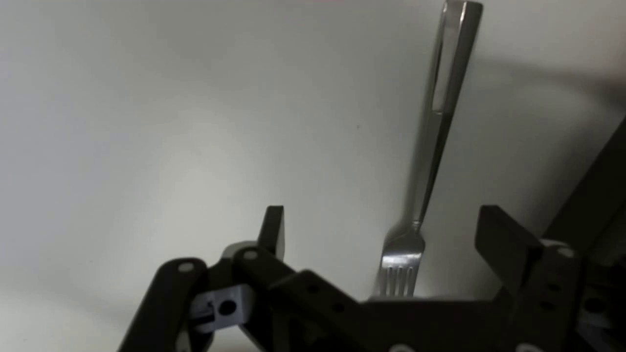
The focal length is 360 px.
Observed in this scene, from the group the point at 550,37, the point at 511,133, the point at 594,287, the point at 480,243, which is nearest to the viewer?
the point at 594,287

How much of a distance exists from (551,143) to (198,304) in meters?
0.21

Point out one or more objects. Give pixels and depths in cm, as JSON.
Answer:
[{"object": "silver fork", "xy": [435, 149], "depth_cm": 21.1}]

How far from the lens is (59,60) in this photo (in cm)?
18.1

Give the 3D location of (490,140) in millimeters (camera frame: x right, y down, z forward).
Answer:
(102, -22, 209)

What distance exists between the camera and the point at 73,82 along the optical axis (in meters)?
0.19

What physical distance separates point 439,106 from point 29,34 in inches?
8.37

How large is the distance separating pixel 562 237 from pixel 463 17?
0.418 ft

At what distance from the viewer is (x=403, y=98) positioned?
0.20 meters

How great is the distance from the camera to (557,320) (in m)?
0.08

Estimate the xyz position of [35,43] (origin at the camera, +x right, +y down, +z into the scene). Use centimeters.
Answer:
(-13.8, -6.7, 17.8)

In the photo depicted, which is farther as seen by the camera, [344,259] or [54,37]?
[344,259]

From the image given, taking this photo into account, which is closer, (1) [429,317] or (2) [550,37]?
(1) [429,317]

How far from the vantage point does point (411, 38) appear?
186 millimetres

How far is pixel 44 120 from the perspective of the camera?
0.19m

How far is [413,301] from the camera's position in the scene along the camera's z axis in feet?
0.32

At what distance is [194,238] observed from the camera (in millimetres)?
227

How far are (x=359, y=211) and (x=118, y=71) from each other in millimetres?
156
